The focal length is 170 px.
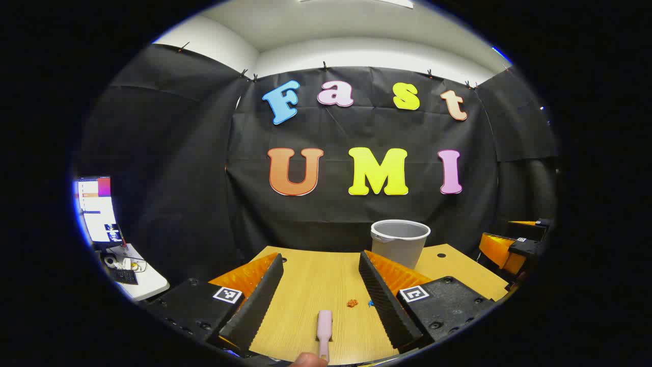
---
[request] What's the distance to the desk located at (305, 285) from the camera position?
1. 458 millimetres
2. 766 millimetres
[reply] 1
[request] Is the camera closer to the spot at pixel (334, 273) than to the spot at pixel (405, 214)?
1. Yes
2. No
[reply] 1
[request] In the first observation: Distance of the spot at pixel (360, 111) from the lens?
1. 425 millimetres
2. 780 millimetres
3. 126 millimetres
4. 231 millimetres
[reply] 2
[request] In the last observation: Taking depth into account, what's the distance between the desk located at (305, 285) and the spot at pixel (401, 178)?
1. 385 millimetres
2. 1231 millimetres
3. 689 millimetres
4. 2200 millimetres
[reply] 3
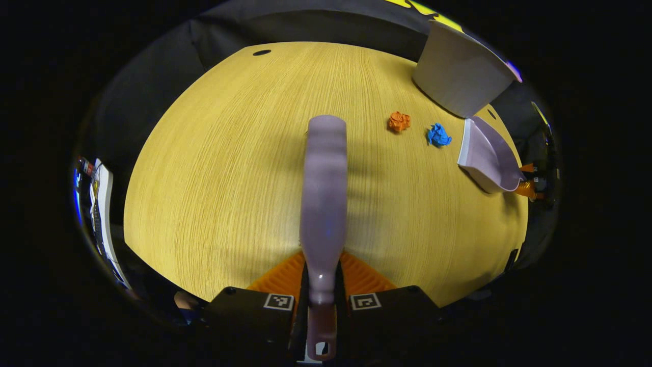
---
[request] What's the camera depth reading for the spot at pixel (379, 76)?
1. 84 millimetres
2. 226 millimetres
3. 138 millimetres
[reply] 2
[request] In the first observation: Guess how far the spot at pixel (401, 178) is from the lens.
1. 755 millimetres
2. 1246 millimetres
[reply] 1
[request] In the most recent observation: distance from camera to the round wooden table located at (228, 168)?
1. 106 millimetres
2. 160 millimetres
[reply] 2
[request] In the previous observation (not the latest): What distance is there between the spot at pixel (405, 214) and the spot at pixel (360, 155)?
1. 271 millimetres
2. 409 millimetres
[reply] 2
